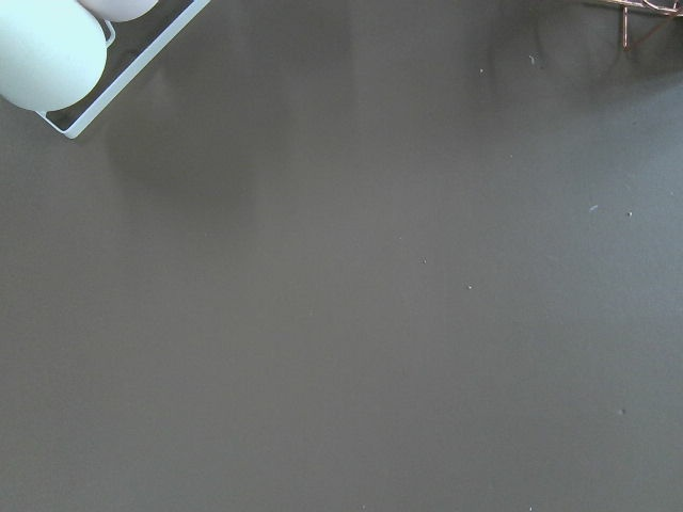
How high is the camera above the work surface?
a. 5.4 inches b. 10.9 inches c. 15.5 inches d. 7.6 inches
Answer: c.
